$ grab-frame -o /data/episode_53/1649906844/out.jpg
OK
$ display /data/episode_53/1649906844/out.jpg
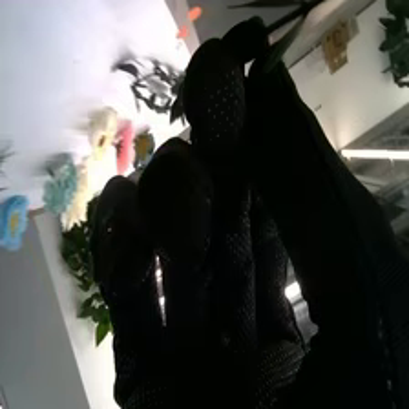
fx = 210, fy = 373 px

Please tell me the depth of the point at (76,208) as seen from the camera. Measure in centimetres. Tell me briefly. That's 31.9cm.
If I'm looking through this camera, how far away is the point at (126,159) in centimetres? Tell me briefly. Maybe 30.8cm.
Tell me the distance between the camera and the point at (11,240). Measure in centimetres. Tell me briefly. Estimated at 26.2cm.
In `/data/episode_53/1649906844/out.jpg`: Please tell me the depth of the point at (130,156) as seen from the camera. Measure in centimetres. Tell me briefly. About 31.1cm from the camera.
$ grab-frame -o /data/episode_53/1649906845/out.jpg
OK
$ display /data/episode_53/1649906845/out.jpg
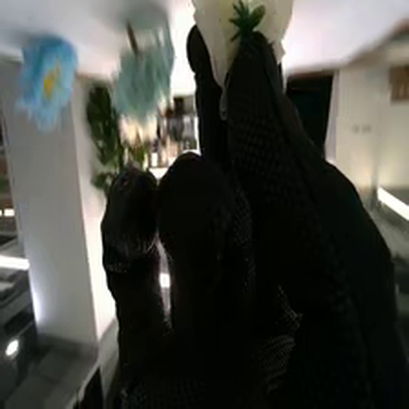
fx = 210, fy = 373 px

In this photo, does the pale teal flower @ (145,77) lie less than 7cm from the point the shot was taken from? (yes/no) no
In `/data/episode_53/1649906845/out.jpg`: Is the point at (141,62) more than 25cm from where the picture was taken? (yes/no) no
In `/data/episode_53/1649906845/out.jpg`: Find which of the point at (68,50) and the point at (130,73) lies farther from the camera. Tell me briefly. The point at (68,50) sits farther back.
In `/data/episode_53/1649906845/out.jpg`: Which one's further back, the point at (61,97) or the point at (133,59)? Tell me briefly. the point at (61,97)
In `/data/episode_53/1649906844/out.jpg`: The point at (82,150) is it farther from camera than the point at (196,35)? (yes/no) yes
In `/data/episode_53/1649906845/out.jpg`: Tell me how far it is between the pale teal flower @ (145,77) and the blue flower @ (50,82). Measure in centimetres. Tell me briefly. I'd say 7.4cm.
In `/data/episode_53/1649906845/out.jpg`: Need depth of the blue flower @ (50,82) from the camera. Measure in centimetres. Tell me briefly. Maybe 14.1cm.
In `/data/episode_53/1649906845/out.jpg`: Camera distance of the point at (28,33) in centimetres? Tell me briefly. About 13.1cm from the camera.
